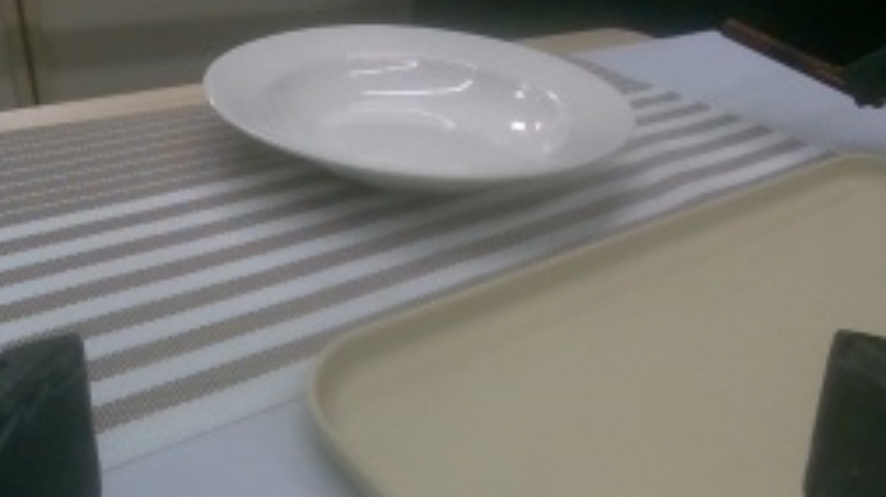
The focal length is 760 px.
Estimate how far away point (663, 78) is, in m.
0.542
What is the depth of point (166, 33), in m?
1.473
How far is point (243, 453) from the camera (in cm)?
21.1
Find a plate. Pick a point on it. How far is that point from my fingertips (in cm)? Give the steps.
Where the fingertips would meet: pixel (440, 358), depth ≈ 11.2 cm
Plate: pixel (425, 110), depth ≈ 42.9 cm
Ahead = object depth − fingertip depth = 42.9 − 11.2 = 31.7 cm
Right of the fingertips ≈ 2.2 cm
Down from the fingertips ≈ -12.2 cm
Straight-line distance = √(ahead² + right² + down²) = √(31.7² + 2.2² + (-12.2)²) = 34.0 cm
